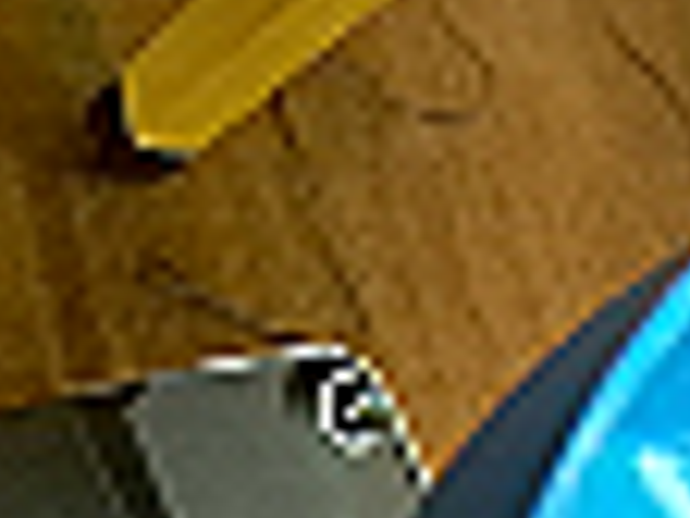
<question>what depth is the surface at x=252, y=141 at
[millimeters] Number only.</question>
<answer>1259</answer>
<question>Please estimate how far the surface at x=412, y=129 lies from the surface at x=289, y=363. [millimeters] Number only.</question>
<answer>619</answer>
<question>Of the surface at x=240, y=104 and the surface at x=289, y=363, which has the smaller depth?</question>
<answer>surface at x=289, y=363</answer>
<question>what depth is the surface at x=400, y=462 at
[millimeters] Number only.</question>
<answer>840</answer>
